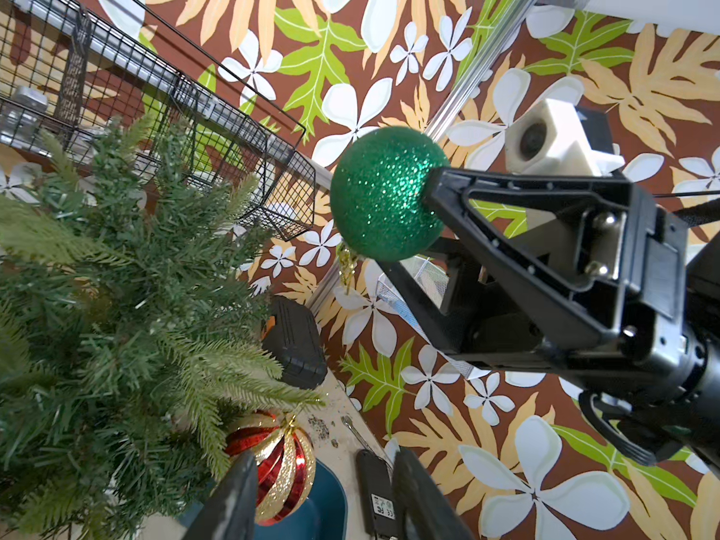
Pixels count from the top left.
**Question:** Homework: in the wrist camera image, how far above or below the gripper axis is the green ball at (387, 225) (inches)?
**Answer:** 1.9in up

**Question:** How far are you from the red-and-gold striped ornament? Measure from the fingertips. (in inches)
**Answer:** 6.1in

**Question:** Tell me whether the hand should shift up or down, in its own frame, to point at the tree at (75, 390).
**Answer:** down

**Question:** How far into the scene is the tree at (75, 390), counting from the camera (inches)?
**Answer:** 7.8in

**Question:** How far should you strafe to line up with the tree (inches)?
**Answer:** 6.0in to the left

